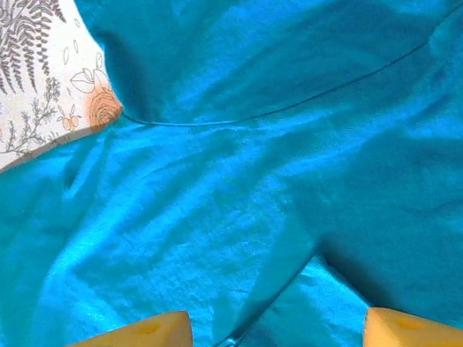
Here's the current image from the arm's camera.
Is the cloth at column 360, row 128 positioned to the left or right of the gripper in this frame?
right
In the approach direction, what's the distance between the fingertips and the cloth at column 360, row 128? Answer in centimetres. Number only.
8.5
